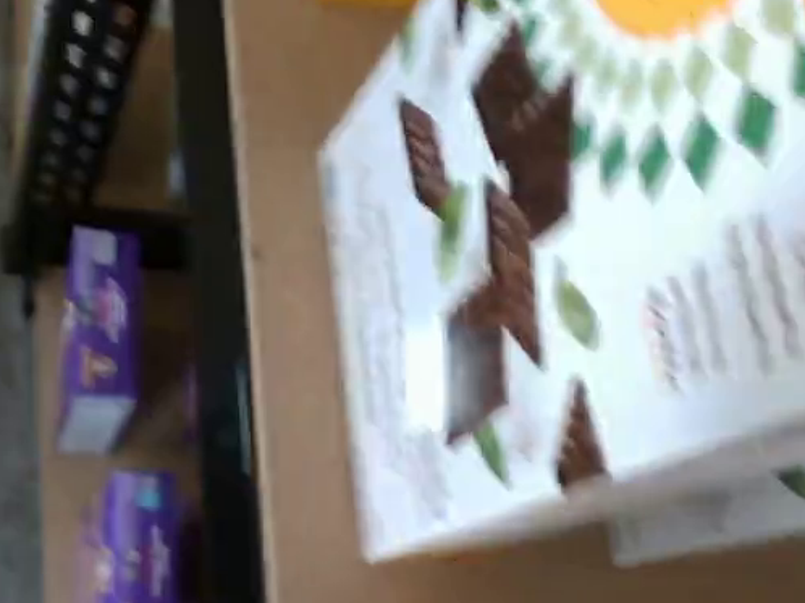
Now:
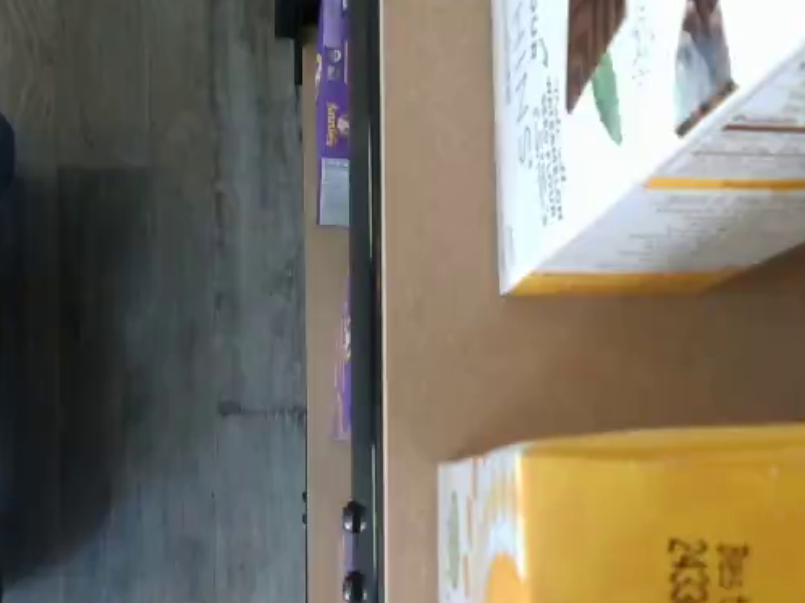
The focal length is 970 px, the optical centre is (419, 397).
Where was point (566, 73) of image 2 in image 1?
[447, 425]
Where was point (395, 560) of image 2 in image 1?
out of view
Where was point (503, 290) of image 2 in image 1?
[370, 560]
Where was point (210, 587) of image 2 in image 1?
out of view
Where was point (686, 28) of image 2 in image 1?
[569, 436]
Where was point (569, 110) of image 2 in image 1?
[453, 451]
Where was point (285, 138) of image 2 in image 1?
[12, 367]
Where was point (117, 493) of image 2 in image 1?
out of view
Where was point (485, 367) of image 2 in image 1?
out of view
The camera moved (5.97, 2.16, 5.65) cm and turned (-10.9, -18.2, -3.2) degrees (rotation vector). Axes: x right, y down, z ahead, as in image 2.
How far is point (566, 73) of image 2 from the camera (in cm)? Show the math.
Same point in image 1: (447, 425)
Lens distortion: small
With the camera's turn undone = (447, 425) rotated by (10.9, 18.2, 3.2) degrees = (776, 244)
Parallax in x = 776 - 566 = 210 px
Pixels from centre = 776 - 419 = 357 px
Depth = (focal length × move right - pixels from centre × move ahead) / parallax = (970 × 5.97 - 357 × 5.65) / 210 = (5790.9 - 2017.05) / 210 = 3773.85 / 210 = 18.0 cm
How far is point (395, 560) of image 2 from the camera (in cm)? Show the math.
Same point in image 1: out of view, so can't triangulate
Depth ≈ 23.9 cm
